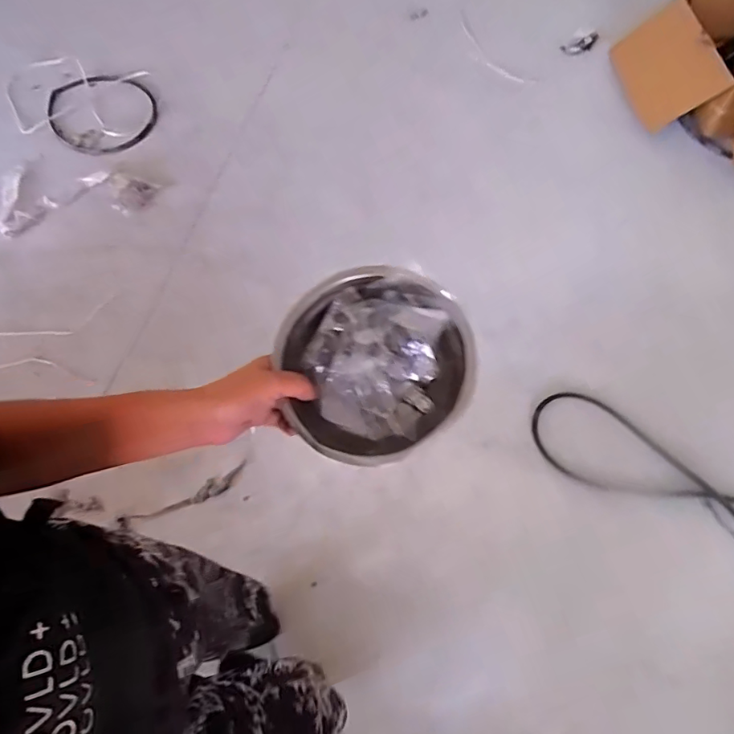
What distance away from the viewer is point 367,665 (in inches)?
50.65

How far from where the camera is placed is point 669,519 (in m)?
1.449

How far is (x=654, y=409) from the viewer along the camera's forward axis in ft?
4.880

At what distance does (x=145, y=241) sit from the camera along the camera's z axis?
1830 millimetres

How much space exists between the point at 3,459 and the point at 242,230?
5.255 ft

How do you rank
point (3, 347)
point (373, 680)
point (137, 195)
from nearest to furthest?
point (373, 680) → point (3, 347) → point (137, 195)

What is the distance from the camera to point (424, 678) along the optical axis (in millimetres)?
1303

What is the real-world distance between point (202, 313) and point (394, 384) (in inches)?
57.88

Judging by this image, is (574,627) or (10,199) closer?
(574,627)

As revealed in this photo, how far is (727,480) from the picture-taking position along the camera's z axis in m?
1.445

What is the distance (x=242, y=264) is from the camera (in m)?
1.867

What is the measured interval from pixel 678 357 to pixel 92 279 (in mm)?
1917

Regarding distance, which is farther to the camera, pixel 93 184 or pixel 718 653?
pixel 93 184

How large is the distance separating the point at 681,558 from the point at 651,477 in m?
0.225

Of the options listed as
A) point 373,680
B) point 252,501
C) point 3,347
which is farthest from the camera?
point 3,347

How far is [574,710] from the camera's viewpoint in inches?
50.86

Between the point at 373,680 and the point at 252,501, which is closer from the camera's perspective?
the point at 373,680

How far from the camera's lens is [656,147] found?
202.5 cm

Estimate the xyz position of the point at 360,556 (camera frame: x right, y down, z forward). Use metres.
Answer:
(-0.018, 0.509, 1.372)

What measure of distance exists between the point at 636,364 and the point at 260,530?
3.864 ft

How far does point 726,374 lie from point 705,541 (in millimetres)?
474

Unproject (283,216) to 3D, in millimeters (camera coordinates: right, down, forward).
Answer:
(-312, -565, 1911)

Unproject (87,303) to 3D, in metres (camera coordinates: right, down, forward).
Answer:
(-0.963, -0.220, 1.758)
